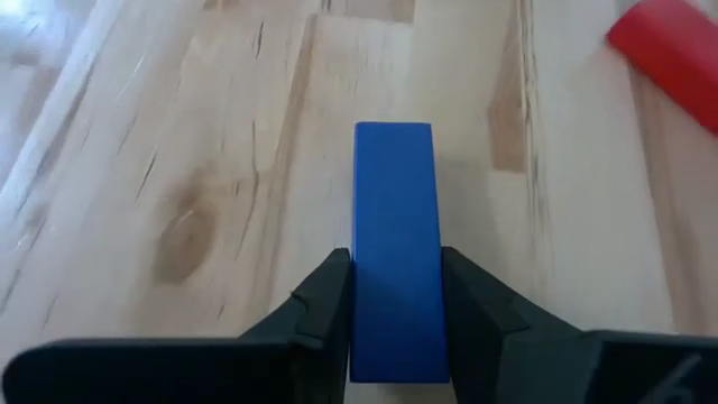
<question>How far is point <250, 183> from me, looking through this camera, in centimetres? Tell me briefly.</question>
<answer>Point <250, 183> has a depth from the camera of 12.6 cm.</answer>
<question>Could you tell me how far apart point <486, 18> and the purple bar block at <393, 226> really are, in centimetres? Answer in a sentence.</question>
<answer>The estimated distance from the purple bar block at <393, 226> to point <486, 18> is 11.4 cm.</answer>
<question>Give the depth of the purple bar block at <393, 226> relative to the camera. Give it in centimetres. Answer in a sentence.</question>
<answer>The z-distance from the camera to the purple bar block at <393, 226> is 9.9 cm.</answer>
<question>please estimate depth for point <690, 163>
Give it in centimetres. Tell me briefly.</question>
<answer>In camera coordinates, point <690, 163> has a depth of 13.4 cm.</answer>
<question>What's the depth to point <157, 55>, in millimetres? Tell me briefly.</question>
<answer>From the lens, point <157, 55> is about 144 mm away.</answer>
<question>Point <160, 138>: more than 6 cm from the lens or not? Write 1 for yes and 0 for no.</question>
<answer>1</answer>
